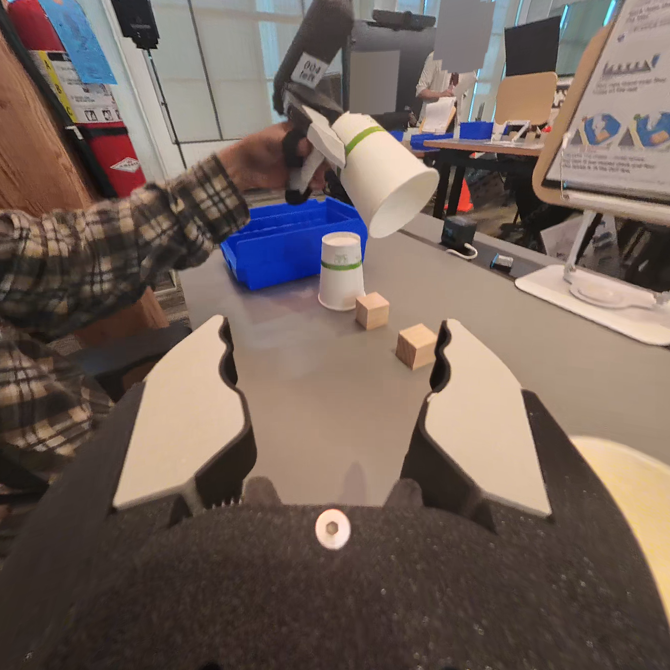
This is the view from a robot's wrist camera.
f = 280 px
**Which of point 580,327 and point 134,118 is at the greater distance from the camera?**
point 134,118

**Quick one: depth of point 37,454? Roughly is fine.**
24cm

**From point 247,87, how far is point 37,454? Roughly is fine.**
547cm

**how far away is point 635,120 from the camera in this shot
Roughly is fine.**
38cm

